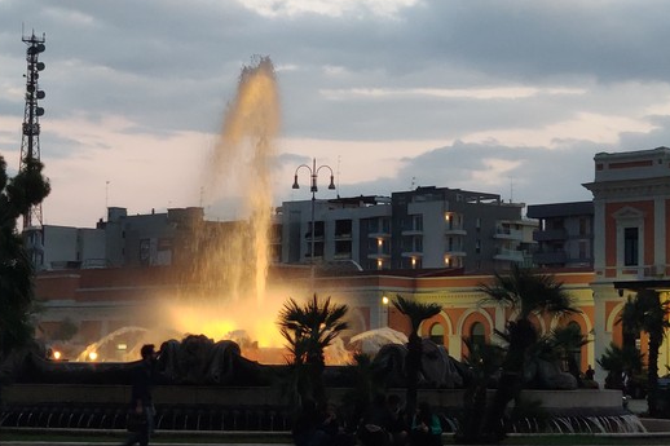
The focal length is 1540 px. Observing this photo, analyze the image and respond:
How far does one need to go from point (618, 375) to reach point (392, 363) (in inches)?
722

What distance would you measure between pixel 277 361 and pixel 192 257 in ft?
129

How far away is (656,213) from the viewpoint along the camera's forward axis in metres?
71.2

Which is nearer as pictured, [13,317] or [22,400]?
[13,317]

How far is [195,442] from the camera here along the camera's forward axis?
23.2m

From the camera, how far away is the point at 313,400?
73.6 ft

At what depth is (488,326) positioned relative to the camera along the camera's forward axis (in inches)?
3122

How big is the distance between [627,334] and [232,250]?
2015cm

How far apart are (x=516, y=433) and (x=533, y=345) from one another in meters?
3.23

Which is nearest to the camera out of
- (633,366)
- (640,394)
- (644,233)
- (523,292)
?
(523,292)

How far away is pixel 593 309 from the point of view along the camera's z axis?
73071 millimetres

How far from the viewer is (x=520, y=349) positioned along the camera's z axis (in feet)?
74.9

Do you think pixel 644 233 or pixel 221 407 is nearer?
pixel 221 407

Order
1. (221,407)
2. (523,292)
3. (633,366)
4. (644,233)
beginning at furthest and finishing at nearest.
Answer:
1. (644,233)
2. (633,366)
3. (221,407)
4. (523,292)

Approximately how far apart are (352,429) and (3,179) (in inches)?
1587

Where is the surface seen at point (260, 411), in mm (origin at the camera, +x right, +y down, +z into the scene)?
(-1275, 3236, 26363)

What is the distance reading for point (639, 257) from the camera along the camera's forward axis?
71.6m

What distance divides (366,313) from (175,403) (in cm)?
5263

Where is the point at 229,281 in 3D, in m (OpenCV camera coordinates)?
(-3.04, 1.68, 44.37)

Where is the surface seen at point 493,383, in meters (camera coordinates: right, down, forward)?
(2.66, 2.69, 25.84)

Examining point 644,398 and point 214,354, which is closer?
point 214,354

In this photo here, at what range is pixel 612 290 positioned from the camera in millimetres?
71763

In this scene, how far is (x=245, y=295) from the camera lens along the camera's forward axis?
44.2 metres
